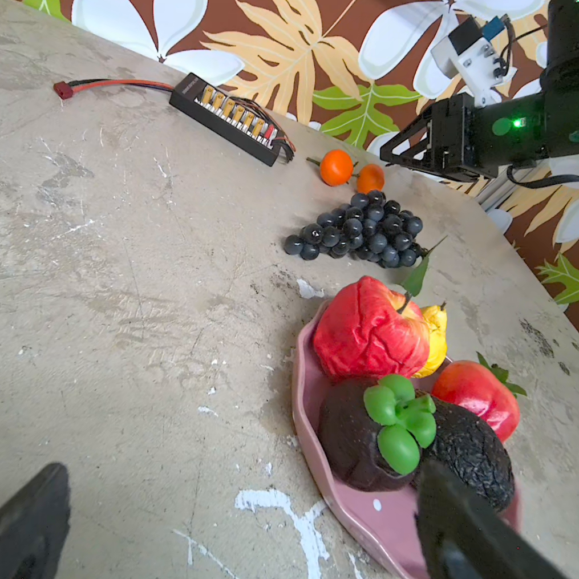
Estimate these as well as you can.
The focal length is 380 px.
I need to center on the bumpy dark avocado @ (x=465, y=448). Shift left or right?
right
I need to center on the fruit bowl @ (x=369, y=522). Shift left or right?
right
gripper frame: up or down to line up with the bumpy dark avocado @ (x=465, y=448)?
down
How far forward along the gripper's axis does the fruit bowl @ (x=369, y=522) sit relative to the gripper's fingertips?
3.1 in
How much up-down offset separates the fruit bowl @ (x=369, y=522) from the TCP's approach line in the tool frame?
5.6 in down
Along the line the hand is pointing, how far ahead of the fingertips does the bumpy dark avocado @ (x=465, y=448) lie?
3.9 in
